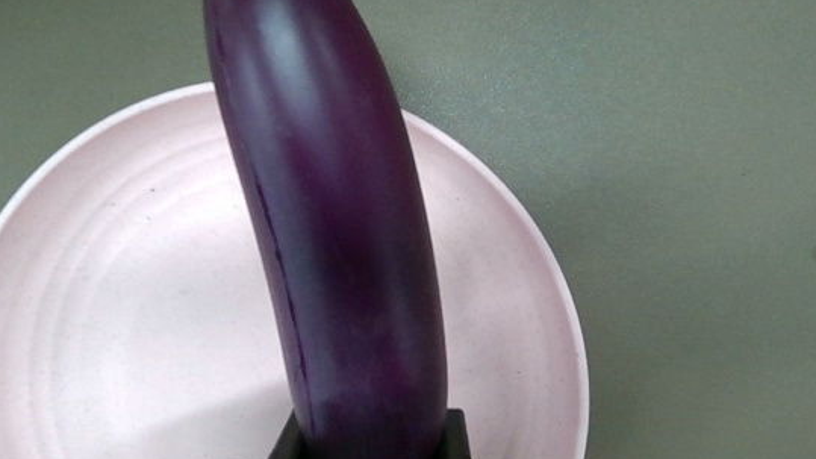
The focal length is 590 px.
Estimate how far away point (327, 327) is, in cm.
11.7
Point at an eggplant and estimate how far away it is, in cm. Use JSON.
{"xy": [306, 97], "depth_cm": 10.4}
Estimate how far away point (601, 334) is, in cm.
20.5
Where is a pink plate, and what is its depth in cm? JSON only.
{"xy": [114, 355], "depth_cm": 19.9}
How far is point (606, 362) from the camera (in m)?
0.206
